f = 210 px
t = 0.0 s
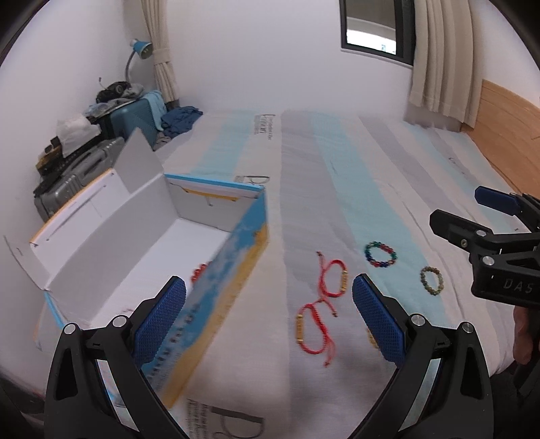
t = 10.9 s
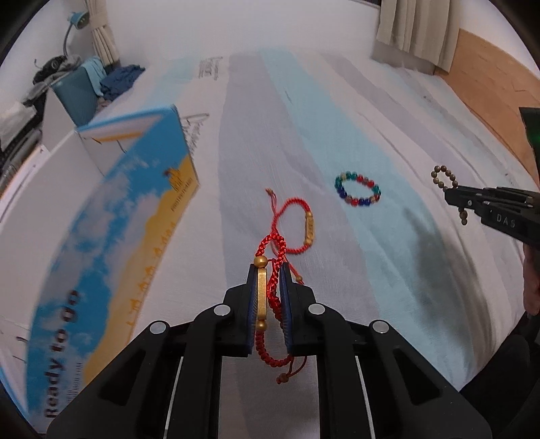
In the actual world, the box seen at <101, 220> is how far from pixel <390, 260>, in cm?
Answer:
28.4 cm
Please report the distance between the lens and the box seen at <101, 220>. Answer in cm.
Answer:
11.6 cm
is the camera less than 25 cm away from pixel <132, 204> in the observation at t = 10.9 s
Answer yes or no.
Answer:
yes
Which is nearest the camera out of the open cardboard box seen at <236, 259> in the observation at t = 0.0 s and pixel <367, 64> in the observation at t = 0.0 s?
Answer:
the open cardboard box seen at <236, 259> in the observation at t = 0.0 s
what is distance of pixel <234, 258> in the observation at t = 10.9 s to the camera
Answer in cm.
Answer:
20.8 cm
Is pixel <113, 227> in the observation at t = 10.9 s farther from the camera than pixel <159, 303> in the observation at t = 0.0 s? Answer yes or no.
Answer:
yes
